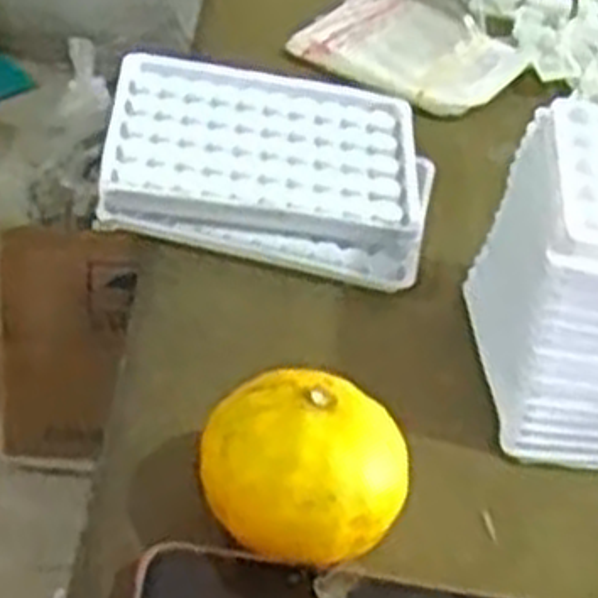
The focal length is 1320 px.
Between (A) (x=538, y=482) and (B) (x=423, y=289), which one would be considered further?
(B) (x=423, y=289)

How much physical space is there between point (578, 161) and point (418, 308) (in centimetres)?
9.3

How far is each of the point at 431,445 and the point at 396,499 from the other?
0.053m

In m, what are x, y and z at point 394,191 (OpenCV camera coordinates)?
(0.040, -0.045, 0.557)

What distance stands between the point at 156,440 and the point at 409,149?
0.656ft

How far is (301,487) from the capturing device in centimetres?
38.3

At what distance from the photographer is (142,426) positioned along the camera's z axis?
0.444 metres

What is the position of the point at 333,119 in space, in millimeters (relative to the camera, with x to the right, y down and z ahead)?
(15, -79, 574)

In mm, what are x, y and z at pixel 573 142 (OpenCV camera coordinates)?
(96, -55, 465)

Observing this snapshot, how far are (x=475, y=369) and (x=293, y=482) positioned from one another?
130mm

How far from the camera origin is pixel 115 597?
387mm

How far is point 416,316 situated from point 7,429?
36.27 inches

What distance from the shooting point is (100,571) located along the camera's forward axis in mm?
396

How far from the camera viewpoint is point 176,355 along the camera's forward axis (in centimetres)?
47.5

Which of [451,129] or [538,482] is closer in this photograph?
[538,482]

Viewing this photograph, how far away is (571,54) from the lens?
0.668 meters

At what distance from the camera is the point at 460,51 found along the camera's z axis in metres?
0.671

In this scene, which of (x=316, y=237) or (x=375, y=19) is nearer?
(x=316, y=237)

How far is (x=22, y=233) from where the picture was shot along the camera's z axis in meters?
1.224

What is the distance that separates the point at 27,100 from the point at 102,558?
1536 mm

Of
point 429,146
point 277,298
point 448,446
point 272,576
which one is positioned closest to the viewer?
point 272,576

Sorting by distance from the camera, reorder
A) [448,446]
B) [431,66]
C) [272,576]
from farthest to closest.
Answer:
[431,66]
[448,446]
[272,576]

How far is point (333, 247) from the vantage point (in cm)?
52.6
